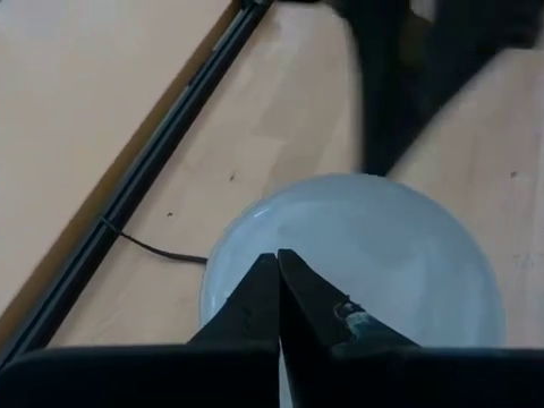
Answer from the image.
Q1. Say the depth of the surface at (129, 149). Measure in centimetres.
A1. About 41.7 cm from the camera.

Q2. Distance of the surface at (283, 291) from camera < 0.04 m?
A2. no

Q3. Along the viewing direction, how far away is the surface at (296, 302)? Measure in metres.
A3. Roughly 0.078 m from the viewpoint.

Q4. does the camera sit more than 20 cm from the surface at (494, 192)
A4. yes

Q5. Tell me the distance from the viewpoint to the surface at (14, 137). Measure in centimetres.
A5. Close to 48.6 cm.

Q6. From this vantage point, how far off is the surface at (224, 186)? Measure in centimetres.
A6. Roughly 36.3 cm.

